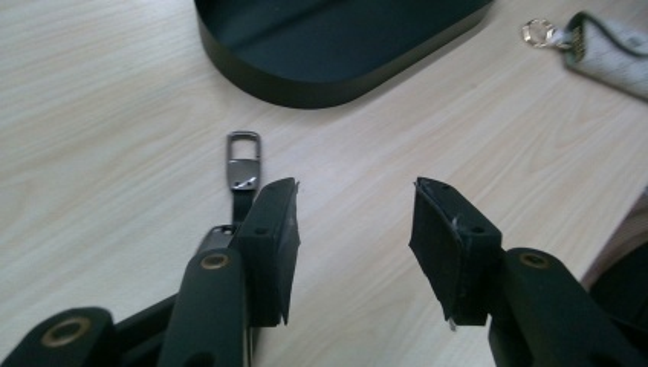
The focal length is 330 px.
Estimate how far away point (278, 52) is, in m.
0.247
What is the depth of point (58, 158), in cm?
18.9
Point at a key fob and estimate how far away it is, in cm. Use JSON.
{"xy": [242, 164], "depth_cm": 20.2}
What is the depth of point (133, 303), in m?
0.169
